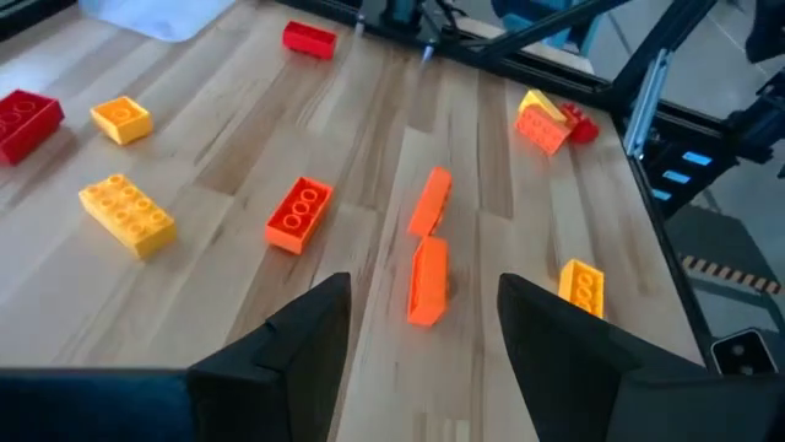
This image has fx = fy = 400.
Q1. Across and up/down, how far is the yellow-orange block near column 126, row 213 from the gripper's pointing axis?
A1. left: 20.5 centimetres; down: 3.4 centimetres

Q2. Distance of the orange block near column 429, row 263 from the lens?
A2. approx. 31.6 centimetres

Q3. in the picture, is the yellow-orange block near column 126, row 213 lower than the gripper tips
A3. no

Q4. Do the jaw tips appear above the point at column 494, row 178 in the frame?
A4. no

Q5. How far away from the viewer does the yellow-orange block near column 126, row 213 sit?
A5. approx. 28.5 centimetres

